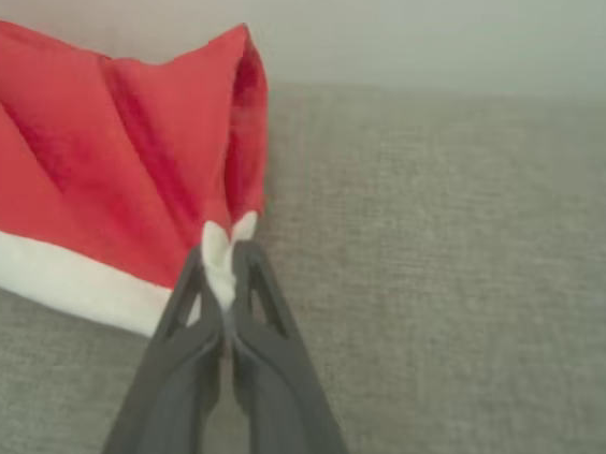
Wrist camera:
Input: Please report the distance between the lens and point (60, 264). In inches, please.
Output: About 5.2 in.
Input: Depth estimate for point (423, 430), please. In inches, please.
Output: About 4.4 in.
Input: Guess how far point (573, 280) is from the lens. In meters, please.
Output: About 0.142 m.
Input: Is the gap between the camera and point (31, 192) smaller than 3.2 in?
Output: No.
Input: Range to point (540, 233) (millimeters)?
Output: About 153 mm.
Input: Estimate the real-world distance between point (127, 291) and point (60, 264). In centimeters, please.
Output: About 2.1 cm.
